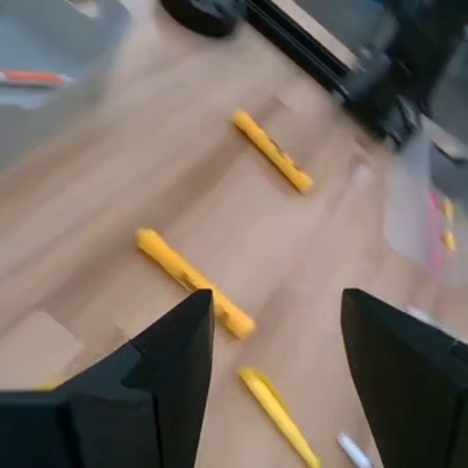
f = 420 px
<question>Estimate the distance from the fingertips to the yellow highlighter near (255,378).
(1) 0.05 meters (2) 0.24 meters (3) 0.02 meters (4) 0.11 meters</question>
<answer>2</answer>
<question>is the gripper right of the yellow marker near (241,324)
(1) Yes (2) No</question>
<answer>1</answer>
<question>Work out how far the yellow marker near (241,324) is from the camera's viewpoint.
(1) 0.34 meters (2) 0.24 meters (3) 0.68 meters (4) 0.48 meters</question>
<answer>1</answer>
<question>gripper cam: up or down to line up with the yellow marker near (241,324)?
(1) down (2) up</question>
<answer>1</answer>
